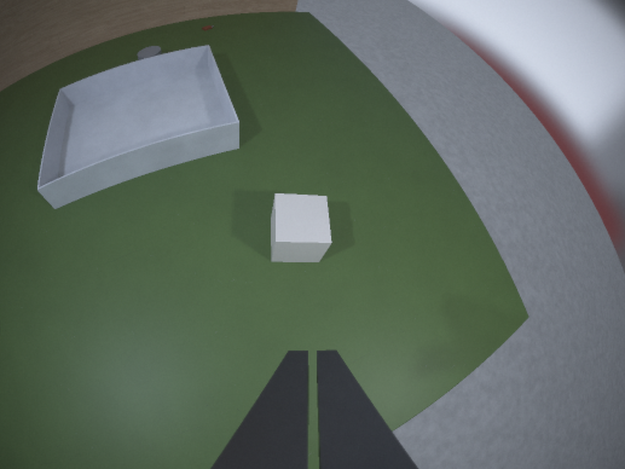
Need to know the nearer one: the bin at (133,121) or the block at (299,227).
Checking the bin at (133,121) against the block at (299,227), the one with less depth is the block.
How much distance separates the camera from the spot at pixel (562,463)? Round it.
Looking through the camera, the spot at pixel (562,463) is about 102 cm away.
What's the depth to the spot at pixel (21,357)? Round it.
Seen from the camera, the spot at pixel (21,357) lies at a depth of 19 cm.
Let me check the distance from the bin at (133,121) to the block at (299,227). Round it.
A string stretched from the bin at (133,121) to the block at (299,227) would measure 33 cm.
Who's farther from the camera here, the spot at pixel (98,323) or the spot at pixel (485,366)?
Seen from the camera, of the spot at pixel (98,323) and the spot at pixel (485,366) the further one is the spot at pixel (485,366).
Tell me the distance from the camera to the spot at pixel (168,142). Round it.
The distance from the camera to the spot at pixel (168,142) comes out to 31 cm.
